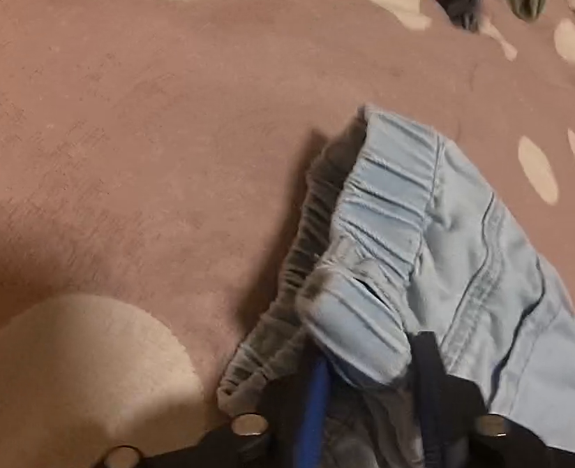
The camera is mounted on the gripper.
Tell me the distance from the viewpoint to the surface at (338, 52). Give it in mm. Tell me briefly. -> From the lens, the surface at (338, 52) is about 207 mm away.
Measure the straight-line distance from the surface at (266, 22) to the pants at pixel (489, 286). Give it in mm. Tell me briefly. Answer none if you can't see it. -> As the crow flies, the surface at (266, 22) to the pants at pixel (489, 286) is 150 mm.
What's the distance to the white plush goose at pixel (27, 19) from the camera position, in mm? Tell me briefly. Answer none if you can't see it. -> none
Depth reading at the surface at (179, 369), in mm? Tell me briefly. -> From the viewpoint of this photo, the surface at (179, 369) is 114 mm away.
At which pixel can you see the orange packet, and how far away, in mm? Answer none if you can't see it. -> none
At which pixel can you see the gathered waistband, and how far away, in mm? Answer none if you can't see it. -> (378, 203), 128 mm
